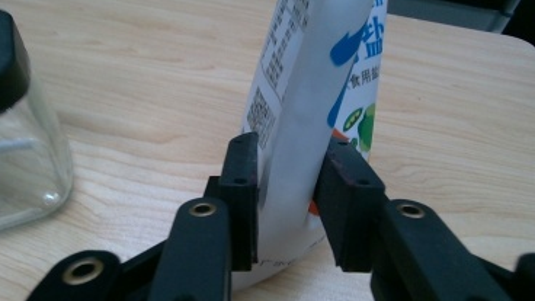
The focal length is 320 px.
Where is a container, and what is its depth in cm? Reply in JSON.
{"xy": [12, 156], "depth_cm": 18.8}
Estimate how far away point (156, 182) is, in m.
0.186
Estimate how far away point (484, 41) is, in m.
0.386
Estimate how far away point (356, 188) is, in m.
0.073
